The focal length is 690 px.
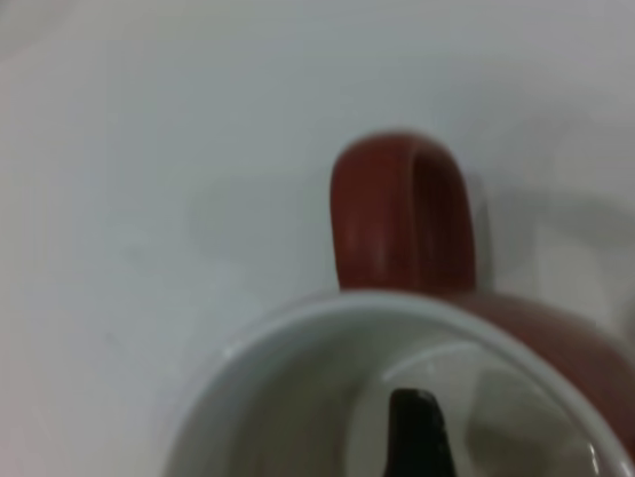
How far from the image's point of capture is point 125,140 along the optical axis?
231mm

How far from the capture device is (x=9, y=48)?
0.262 metres

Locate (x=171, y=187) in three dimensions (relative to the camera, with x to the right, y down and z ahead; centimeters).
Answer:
(-4.7, -1.6, 22.0)

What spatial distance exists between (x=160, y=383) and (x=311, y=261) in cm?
6.2

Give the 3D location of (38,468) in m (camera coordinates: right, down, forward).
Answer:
(-0.091, 0.075, 0.226)

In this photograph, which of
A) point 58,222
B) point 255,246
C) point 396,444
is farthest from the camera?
point 58,222

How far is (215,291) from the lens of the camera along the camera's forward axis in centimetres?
20.9

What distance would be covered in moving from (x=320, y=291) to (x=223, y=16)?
0.094m

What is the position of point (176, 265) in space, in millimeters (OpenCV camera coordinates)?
(-44, 9, 216)

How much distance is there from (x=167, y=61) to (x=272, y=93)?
4.2 cm

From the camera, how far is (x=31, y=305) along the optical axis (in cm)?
23.7

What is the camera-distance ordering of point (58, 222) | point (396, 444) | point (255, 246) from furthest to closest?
point (58, 222) → point (255, 246) → point (396, 444)

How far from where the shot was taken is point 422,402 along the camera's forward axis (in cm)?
11.8

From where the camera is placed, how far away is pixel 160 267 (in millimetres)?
218

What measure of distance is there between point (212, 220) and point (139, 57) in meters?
0.065

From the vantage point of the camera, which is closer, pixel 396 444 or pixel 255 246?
pixel 396 444

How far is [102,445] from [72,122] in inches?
4.33

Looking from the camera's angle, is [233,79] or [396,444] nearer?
[396,444]

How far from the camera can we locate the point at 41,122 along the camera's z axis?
9.79 inches

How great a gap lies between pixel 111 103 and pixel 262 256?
8.1 centimetres

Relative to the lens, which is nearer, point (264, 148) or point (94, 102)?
point (264, 148)

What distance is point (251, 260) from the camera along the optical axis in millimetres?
205

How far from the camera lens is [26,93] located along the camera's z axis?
0.835ft
